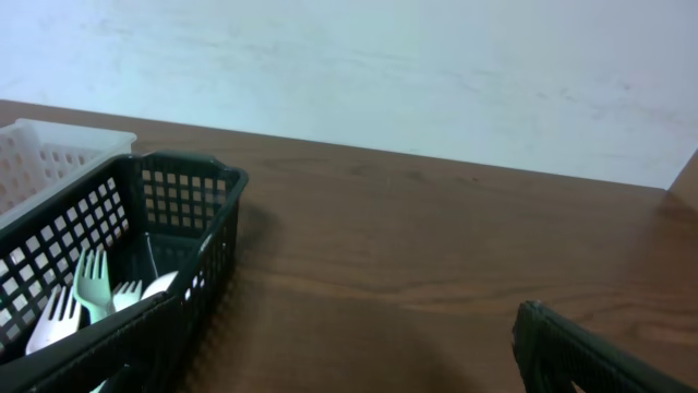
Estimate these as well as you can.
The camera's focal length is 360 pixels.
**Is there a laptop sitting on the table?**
No, there is no laptop on the table.

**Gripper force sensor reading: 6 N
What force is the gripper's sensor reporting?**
6 N

**What is the Euclidean distance between the black basket at (191, 218) and the pale wall at (382, 76)? Round it.**
35 cm.

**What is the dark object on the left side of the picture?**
It is a black plastic basket.

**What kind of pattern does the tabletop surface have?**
Wood grain

**Report the point-to-point distance between the spot at (689, 211) and the spot at (634, 318). Round it.**
35 cm.

